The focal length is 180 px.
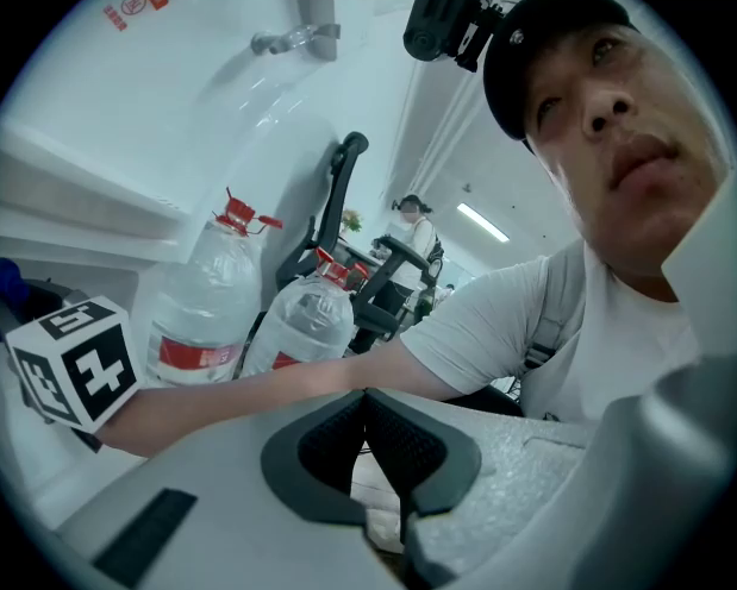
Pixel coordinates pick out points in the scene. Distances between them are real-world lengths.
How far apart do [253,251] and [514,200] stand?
3.72m

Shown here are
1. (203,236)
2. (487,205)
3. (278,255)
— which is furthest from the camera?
(487,205)

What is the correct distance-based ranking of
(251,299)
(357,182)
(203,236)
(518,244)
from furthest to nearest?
(518,244)
(357,182)
(251,299)
(203,236)

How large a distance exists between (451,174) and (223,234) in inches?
135.46

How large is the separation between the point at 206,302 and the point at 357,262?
1.05 metres

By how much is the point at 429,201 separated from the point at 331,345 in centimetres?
397.5

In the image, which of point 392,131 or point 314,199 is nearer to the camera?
point 314,199

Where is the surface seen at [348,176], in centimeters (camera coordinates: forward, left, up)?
(62.7, 7.9, 46.5)

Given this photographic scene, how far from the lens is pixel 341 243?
3.875ft

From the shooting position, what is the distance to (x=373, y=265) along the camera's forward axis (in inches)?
50.52

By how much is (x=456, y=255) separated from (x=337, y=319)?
14.507 feet

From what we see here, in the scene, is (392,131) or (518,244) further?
(518,244)

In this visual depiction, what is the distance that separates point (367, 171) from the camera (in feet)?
4.98

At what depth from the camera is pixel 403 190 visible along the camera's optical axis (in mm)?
3310

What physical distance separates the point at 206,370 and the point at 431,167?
10.826 feet

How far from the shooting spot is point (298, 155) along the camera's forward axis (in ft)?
1.97

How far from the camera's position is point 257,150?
1.365ft

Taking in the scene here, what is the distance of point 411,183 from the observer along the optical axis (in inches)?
116.26

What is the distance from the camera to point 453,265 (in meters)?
4.17

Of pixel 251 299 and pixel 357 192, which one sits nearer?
pixel 251 299

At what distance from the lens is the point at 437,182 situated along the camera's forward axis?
9.483ft

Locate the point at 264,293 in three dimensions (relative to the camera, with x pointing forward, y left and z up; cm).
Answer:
(92.1, 57.8, 1.0)

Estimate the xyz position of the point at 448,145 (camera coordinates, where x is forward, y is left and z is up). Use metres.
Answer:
(1.857, -1.055, 1.977)
